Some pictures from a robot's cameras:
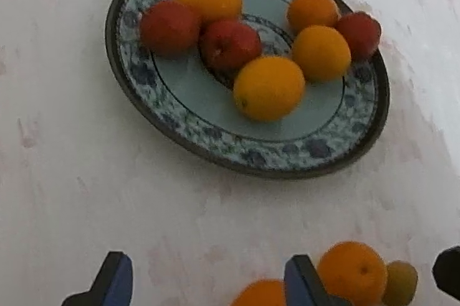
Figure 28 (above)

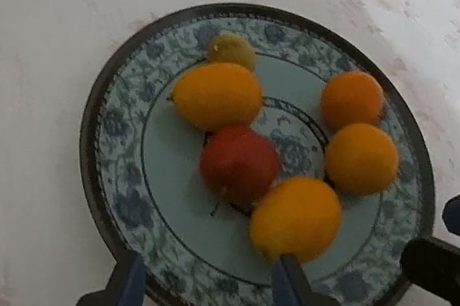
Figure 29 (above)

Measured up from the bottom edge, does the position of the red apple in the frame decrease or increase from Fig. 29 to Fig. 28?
Increase.

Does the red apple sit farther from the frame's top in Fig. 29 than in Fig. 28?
Yes.

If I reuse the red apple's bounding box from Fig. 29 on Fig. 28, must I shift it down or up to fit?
Up.

